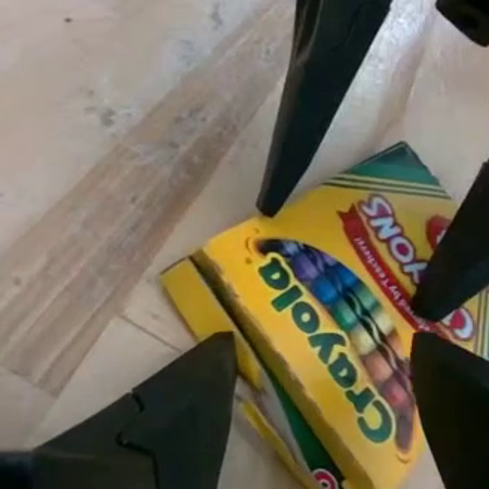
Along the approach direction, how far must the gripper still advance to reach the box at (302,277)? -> Approx. 1.1 cm.
